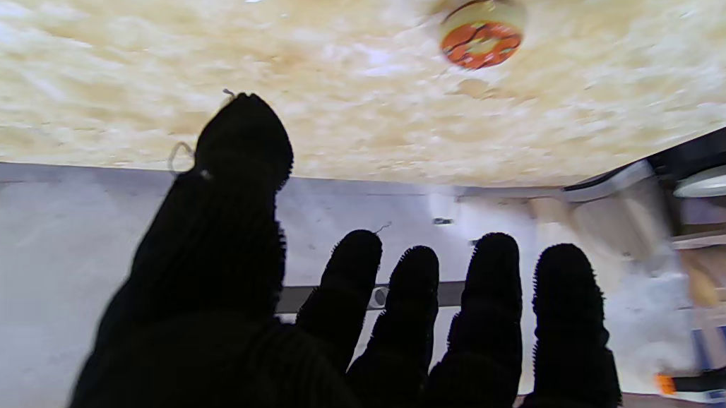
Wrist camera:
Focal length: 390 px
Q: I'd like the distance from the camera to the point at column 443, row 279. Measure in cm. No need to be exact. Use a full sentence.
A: The distance between the lens and the point at column 443, row 279 is 62 centimeters.
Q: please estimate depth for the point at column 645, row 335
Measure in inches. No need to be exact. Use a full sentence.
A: In this image, the depth of the point at column 645, row 335 is roughly 22 inches.
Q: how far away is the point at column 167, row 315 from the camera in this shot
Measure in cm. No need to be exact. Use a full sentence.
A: The point at column 167, row 315 has a depth from the camera of 6 centimeters.
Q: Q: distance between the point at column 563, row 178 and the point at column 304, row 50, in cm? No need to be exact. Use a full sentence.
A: The direct distance between the point at column 563, row 178 and the point at column 304, row 50 works out to 45 centimeters.
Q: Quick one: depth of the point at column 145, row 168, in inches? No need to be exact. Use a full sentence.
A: Along the camera's viewing axis, the point at column 145, row 168 is 19 inches out.
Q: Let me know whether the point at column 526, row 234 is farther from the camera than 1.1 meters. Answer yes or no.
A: no
